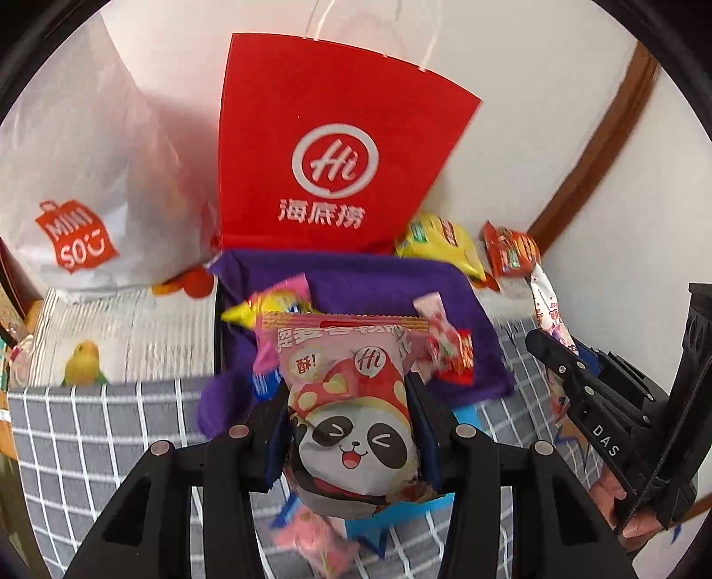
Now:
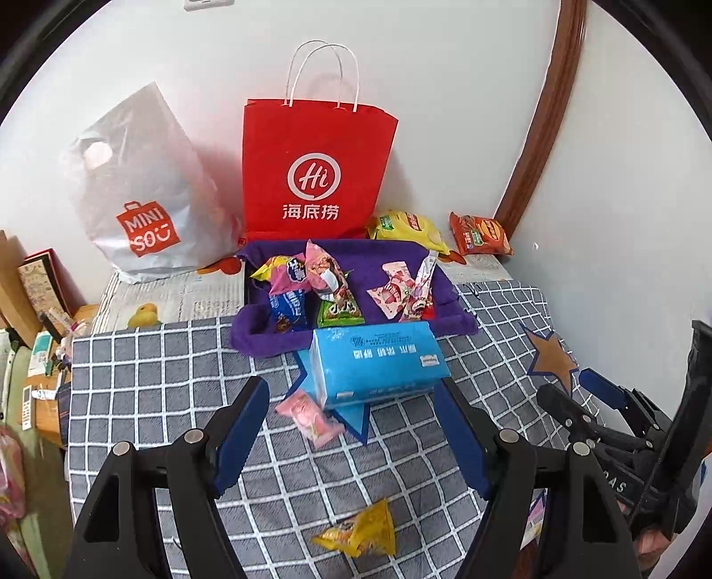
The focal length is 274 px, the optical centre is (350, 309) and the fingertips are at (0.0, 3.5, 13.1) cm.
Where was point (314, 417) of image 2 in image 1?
[325, 547]
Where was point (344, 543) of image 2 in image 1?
out of view
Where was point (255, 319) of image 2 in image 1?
[231, 401]
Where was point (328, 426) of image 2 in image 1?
[342, 553]
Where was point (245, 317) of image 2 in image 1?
[217, 397]
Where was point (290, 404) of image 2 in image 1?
[292, 533]
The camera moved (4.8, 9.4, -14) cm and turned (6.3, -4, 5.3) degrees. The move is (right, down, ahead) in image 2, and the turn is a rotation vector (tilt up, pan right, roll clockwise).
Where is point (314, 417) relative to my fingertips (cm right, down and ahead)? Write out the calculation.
Match in image 1: (325, 547)
Lens distortion: too large to triangulate
Depth by eye ≈ 27.0 cm
Right of the camera ≈ -3.8 cm
Down from the camera ≈ 11.3 cm
Offset = (right, down, depth) − fingertips = (-3.8, 11.3, 27.0) − (0.0, 3.5, 13.1) = (-3.8, 7.8, 13.9) cm
Between the fingers? no
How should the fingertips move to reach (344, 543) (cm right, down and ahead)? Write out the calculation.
Match in image 1: out of view, so can't triangulate
Depth by eye ≈ 17.5 cm
Right of the camera ≈ -0.6 cm
Down from the camera ≈ 20.5 cm
Offset = (right, down, depth) − fingertips = (-0.6, 20.5, 17.5) − (0.0, 3.5, 13.1) = (-0.6, 17.0, 4.4) cm
Between the fingers? no
